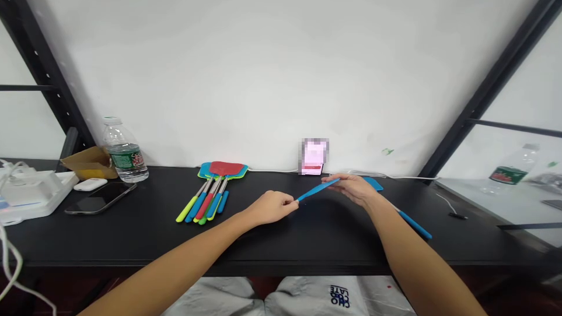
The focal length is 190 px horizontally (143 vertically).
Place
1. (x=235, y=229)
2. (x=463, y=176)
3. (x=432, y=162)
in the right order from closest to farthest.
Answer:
(x=235, y=229), (x=432, y=162), (x=463, y=176)

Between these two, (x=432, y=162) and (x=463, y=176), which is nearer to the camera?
(x=432, y=162)

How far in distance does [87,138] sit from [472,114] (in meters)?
1.16

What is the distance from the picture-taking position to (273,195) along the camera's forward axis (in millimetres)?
384

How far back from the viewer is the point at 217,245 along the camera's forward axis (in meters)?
0.29

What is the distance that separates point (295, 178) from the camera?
671mm

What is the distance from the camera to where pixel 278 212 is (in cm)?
36.3

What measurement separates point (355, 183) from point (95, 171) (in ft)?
2.23

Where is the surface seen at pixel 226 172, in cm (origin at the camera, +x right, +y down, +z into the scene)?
(-16.8, 5.9, 57.5)

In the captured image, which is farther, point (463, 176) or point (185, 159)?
point (463, 176)

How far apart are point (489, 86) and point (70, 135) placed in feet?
3.88

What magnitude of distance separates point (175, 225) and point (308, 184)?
430 millimetres

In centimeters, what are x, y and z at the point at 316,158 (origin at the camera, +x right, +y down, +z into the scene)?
(11.6, 0.1, 61.4)

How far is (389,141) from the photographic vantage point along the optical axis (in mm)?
639

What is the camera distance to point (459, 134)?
0.60 meters

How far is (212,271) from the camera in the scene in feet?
1.17

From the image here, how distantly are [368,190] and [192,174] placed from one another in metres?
0.50

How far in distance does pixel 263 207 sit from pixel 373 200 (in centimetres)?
22.7

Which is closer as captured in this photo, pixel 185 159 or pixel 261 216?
pixel 261 216

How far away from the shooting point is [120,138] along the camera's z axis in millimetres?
457

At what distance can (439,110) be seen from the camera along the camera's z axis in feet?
1.88

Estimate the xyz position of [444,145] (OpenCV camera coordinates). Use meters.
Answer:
(0.553, -0.058, 0.627)

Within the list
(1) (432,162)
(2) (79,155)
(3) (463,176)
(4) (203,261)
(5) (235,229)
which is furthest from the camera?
(3) (463,176)
